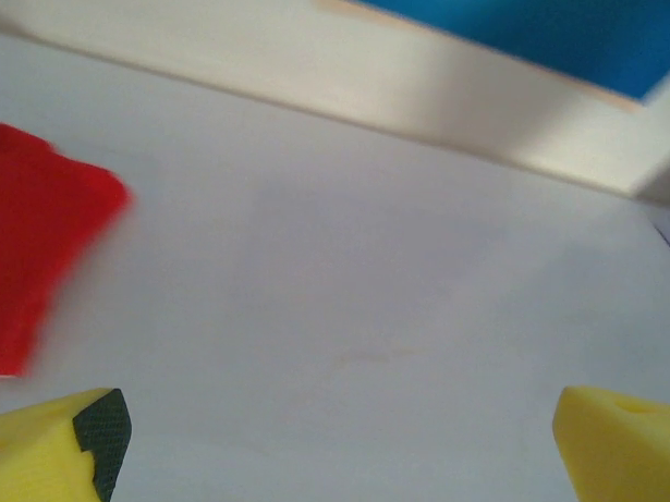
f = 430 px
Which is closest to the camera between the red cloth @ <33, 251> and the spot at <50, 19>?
Pretty sure it's the red cloth @ <33, 251>.

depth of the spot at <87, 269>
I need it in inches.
Somewhere near 12 in.

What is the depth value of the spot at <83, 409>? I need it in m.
Close to 0.08 m.

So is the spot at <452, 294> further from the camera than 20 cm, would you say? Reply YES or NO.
YES

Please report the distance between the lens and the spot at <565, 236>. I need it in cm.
About 52 cm.

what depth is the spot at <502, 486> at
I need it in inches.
Its depth is about 12 in.

